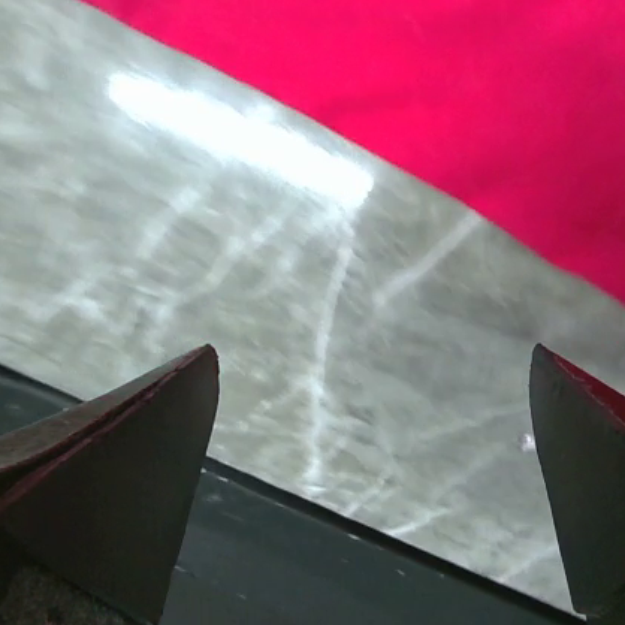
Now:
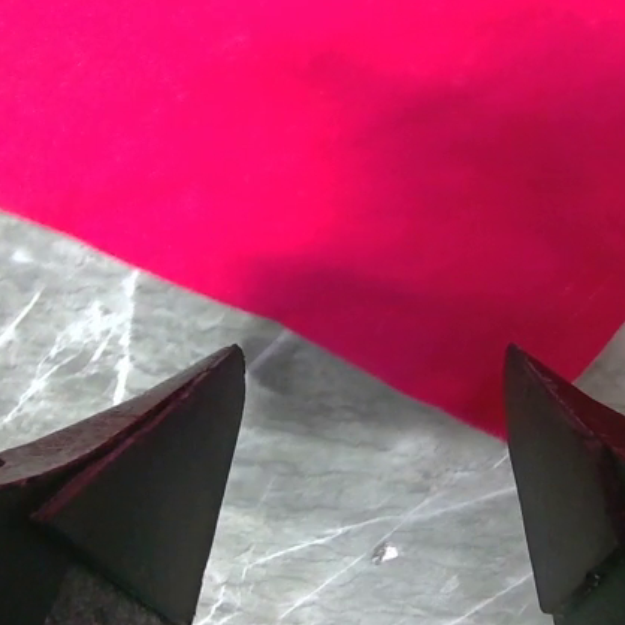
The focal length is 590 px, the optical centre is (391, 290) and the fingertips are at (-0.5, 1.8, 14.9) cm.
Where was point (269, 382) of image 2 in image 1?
[446, 269]
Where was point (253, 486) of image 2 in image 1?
[426, 363]
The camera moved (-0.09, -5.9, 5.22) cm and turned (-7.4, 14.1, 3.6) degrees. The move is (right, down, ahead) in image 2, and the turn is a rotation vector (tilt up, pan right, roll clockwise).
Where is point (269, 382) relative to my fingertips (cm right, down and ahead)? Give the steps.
Match in image 1: (446, 269)
Lens distortion: small
Without the rotation = (446, 269) rotated by (7.4, -14.1, -3.6) degrees = (296, 192)
Shift in y = 192 − 382 = -190 px
Pixels from centre = 192 − 290 = -98 px
Depth = (focal length × move down − pixels from centre × move ahead) / shift = (590 × (-5.9) − (-98) × 5.22) / (-190) = (-3481 − (-511.56)) / (-190) = -2969.44 / (-190) = 15.6 cm
Right of the camera = (x − centre x) × depth / focal length = (269 − 391) × 15.6 / 590 = -3.2 cm
Down from the camera = (y − centre y) × depth / focal length = (382 − 290) × 15.6 / 590 = 2.4 cm
From the fingertips = (right, down, depth) − fingertips = (-3.2, 2.4, 15.6) − (-0.5, 1.8, 14.9) = (-2.7, 0.6, 0.7) cm
Is that point where the fingertips would close? maybe
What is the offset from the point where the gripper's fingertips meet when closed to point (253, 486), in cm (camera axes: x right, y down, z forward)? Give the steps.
Match in image 1: (426, 363)
Lens distortion: small
Without the rotation = (426, 363) rotated by (7.4, -14.1, -3.6) degrees = (282, 289)
Shift in y = 289 − 486 = -197 px
Pixels from centre = 289 − 290 = -1 px
Depth = (focal length × move down − pixels from centre × move ahead) / shift = (590 × (-5.9) − (-1) × 5.22) / (-197) = (-3481 − (-5.22)) / (-197) = -3475.78 / (-197) = 17.6 cm
Right of the camera = (x − centre x) × depth / focal length = (253 − 391) × 17.6 / 590 = -4.1 cm
Down from the camera = (y − centre y) × depth / focal length = (486 − 290) × 17.6 / 590 = 5.8 cm
From the fingertips = (right, down, depth) − fingertips = (-4.1, 5.8, 17.6) − (-0.5, 1.8, 14.9) = (-3.6, 4.0, 2.7) cm
Is that point where the fingertips would close? no
